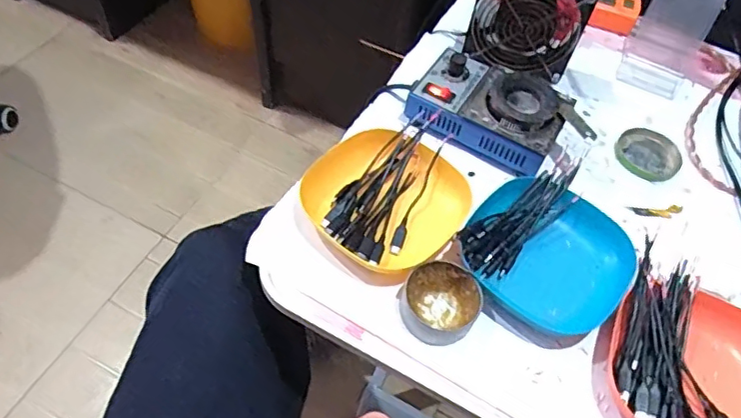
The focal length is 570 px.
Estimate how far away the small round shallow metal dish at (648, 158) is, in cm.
60.8
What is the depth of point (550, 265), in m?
0.495
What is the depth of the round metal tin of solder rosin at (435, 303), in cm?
47.3
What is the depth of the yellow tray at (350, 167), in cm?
52.8
